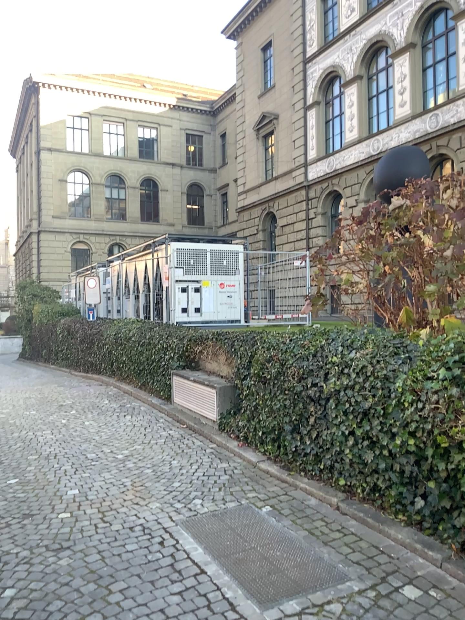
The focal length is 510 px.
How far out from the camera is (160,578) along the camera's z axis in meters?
3.11

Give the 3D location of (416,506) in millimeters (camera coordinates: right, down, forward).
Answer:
(1269, 1392, 3523)

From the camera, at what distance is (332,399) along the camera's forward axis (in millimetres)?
4445

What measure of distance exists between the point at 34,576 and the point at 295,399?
266 cm

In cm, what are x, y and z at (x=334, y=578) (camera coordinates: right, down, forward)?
(61, 163, 304)

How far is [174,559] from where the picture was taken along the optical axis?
333 centimetres

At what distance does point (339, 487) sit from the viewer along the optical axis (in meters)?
4.27

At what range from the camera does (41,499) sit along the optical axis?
4.37 meters

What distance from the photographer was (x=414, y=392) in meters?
3.56

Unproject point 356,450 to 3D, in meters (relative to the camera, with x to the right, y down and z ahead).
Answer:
(0.99, 1.17, 4.09)

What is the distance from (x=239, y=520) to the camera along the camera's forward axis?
12.6ft

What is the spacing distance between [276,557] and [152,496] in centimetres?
143

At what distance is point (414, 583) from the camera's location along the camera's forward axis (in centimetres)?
296

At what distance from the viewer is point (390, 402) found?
148 inches
